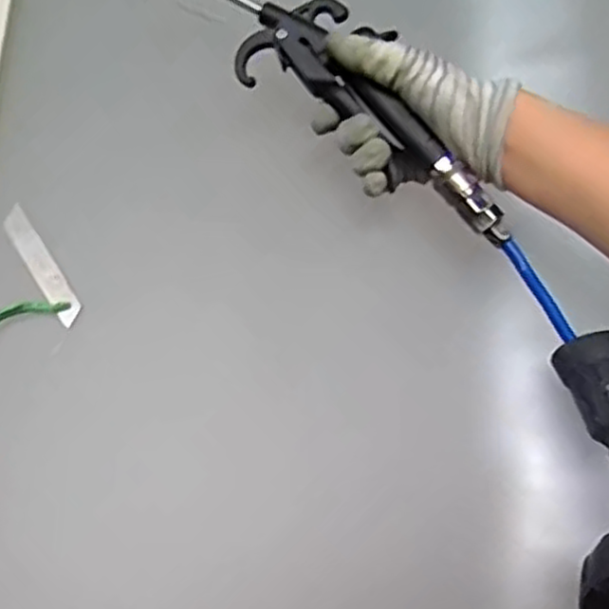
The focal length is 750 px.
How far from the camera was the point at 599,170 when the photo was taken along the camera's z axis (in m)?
0.439

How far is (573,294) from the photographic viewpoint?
0.544 meters

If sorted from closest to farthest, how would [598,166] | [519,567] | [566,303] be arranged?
[598,166] < [519,567] < [566,303]

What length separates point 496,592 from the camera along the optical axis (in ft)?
1.630

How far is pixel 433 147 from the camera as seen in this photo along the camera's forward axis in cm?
50.0

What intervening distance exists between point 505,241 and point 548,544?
19.8 cm

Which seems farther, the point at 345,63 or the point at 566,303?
the point at 566,303

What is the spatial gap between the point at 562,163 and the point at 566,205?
25mm

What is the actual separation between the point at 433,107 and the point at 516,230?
4.74 inches

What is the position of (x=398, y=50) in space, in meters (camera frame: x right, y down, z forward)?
(0.058, -0.157, 0.480)

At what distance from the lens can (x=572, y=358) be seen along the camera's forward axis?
0.468 meters

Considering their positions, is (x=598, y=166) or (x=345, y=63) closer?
(x=598, y=166)

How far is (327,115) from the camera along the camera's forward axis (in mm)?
515

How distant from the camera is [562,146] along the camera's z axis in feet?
1.502

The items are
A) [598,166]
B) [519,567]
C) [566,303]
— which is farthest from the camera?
[566,303]

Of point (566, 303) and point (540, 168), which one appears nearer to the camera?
point (540, 168)

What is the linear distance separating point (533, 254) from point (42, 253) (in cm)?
35.1

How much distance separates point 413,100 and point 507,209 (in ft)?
0.369

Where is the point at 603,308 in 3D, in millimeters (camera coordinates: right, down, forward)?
(208, 4, 534)

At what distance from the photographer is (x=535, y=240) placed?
541 mm

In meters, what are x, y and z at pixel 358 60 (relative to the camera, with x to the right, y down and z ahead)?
(0.033, -0.155, 0.490)

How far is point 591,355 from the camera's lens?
1.517ft

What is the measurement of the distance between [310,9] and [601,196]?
0.769 feet
